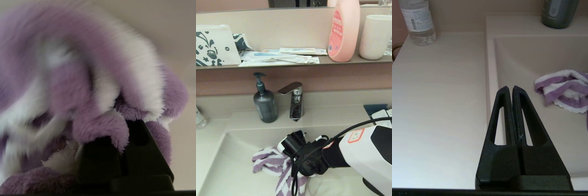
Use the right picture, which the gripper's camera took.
Compare the depth of the surface at 567,124 and the counter located at 429,108; which is closer to the camera?
Options: the counter located at 429,108 | the surface at 567,124
-> the counter located at 429,108
Compare the depth of the surface at 547,19 and the surface at 414,172; which is closer to the camera?
Options: the surface at 547,19 | the surface at 414,172
-> the surface at 414,172
Compare the depth of the surface at 428,71 and the surface at 484,12; which is closer to the camera?
Options: the surface at 428,71 | the surface at 484,12
-> the surface at 428,71
200 millimetres: is the surface at 411,47 farther than that from the camera?
Options: Yes | No
-> Yes
